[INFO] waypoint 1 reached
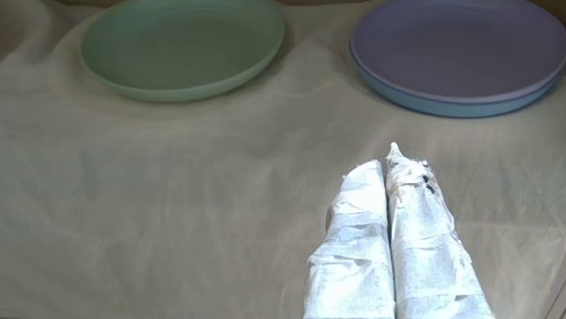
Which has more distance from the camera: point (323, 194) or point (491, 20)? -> Point (491, 20)
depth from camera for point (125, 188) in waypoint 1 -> 446 mm
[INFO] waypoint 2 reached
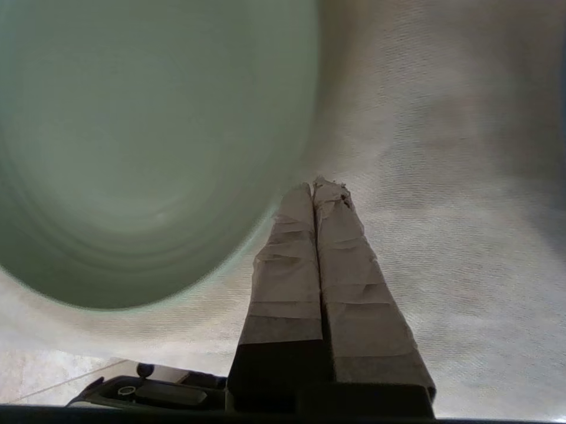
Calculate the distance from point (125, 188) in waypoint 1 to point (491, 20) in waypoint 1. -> 382 mm
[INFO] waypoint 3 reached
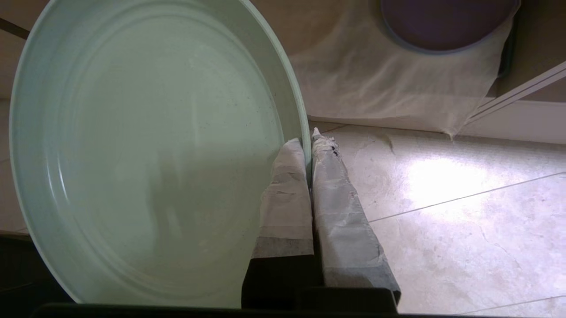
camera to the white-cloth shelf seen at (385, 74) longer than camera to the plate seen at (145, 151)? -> Yes
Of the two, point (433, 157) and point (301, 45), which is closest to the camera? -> Point (301, 45)
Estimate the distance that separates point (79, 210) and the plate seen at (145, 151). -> 62 mm
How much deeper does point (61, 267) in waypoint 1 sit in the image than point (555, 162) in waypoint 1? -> 111 mm
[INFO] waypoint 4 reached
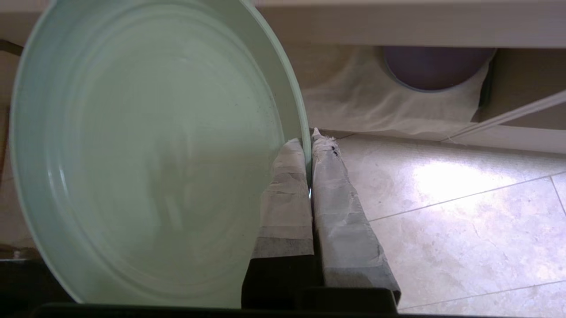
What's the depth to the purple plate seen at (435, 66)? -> 554 mm
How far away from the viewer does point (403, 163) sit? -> 1014 mm
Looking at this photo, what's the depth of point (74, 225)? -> 180 mm
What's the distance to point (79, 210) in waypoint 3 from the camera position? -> 183 mm
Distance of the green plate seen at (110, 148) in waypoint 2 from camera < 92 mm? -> No
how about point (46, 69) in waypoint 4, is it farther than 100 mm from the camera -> Yes
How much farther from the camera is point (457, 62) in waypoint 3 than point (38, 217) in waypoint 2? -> 258 mm
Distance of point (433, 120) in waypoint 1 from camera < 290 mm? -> No
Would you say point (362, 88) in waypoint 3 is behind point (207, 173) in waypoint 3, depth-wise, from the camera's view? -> Yes
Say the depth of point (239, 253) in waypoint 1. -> 461 mm
